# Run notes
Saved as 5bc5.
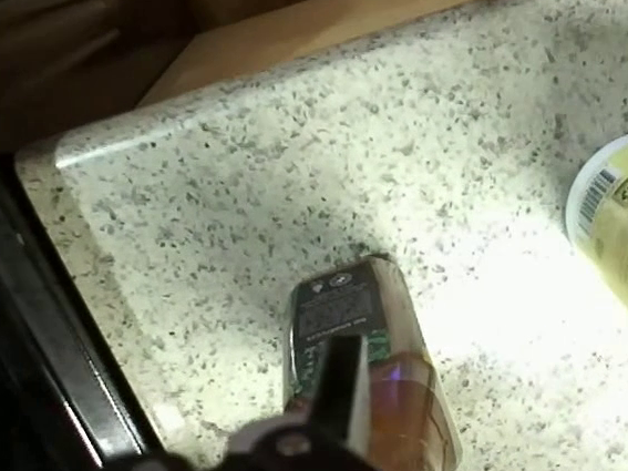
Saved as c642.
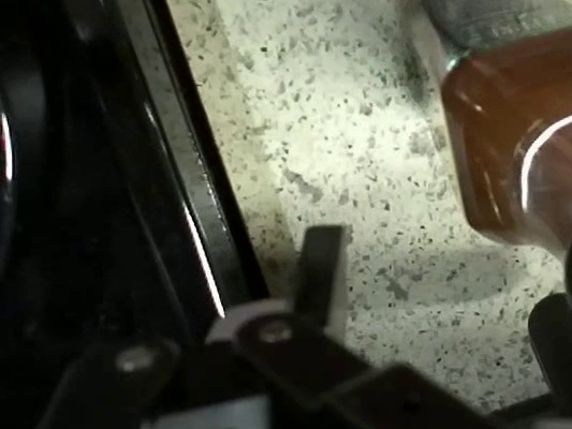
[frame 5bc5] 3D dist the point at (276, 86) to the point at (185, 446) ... 20.5 cm
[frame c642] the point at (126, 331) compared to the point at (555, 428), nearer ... the point at (555, 428)
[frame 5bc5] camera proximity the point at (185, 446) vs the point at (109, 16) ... the point at (185, 446)
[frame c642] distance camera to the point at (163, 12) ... 33.4 cm
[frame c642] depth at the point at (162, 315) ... 33.0 cm
